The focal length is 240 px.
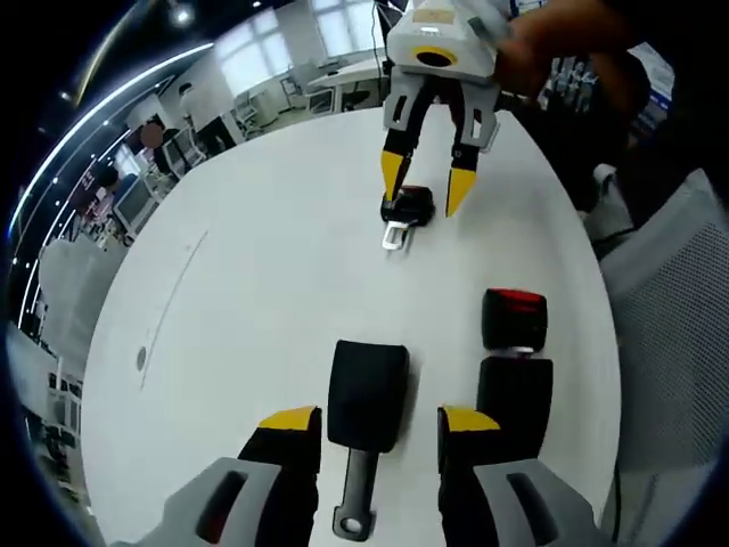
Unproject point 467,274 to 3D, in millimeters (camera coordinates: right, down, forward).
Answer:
(81, -14, 203)

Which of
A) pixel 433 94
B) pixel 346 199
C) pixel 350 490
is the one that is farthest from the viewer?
pixel 346 199

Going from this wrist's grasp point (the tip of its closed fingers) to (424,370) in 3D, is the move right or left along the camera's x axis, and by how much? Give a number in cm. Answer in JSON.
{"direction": "right", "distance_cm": 3.3}

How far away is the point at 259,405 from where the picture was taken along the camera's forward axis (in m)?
0.18

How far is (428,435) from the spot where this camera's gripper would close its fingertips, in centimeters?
6.3

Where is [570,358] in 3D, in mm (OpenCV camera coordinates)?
(161, 56, 146)

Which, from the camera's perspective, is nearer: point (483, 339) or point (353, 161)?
point (483, 339)

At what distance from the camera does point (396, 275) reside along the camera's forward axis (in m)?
0.21

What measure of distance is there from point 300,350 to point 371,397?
84mm

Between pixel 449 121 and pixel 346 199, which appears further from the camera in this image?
pixel 449 121

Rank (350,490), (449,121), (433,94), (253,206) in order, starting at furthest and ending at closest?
(449,121) → (253,206) → (433,94) → (350,490)

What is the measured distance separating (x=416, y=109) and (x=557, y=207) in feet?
0.67

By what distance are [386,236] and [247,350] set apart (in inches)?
6.93

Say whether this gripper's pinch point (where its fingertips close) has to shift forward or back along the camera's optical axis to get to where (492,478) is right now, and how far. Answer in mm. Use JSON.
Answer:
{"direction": "back", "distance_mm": 71}

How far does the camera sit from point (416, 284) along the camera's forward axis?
8.14 inches

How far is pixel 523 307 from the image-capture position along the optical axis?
0.15m

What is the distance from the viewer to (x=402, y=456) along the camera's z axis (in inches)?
5.52

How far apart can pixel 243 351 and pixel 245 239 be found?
0.16 m

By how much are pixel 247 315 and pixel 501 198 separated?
311 mm

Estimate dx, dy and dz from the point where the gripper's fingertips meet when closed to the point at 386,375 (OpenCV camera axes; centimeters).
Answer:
(0.4, -0.5, 3.0)

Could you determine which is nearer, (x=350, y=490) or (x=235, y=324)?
(x=350, y=490)

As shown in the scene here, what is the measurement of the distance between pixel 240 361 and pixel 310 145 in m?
0.42

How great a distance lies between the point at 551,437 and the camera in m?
0.12

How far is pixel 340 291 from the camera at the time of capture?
0.713ft

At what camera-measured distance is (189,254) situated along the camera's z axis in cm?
31.1

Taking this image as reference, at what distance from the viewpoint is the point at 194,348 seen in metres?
0.22

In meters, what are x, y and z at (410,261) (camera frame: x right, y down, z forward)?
(0.032, -0.026, 0.220)
